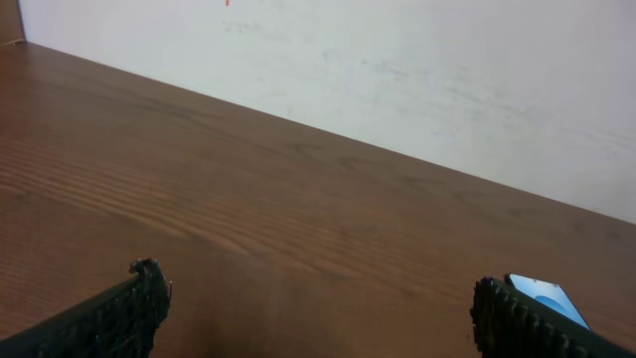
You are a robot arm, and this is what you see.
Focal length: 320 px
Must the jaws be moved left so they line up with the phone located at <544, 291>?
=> Nope
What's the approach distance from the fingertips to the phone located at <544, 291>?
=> 8.4 in or so.
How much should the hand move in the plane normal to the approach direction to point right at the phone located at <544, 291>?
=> Go 10.5 in to the right and 8.5 in down.
